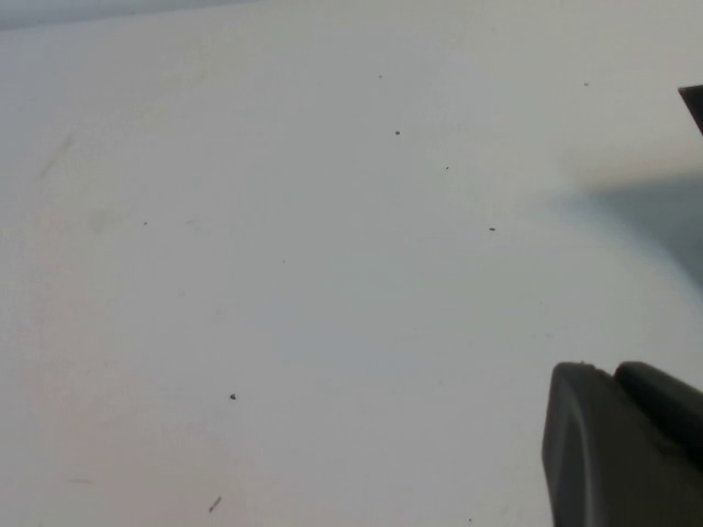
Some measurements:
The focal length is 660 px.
> In terms of depth, which comes first from the camera: the spot at (554,342) or the spot at (155,121)?
Options: the spot at (554,342) | the spot at (155,121)
the spot at (554,342)
> Next, the distance between the spot at (136,511) and the spot at (155,121).
Options: 29.0 cm | 13.5 cm | 133.3 cm | 62.1 cm
29.0 cm
> Need the farther of the spot at (154,459) and the spot at (598,172) from the camera.
Options: the spot at (598,172) | the spot at (154,459)
the spot at (598,172)
> i need the depth for the spot at (136,511)
Options: 23.7 cm | 12.2 cm
23.7 cm
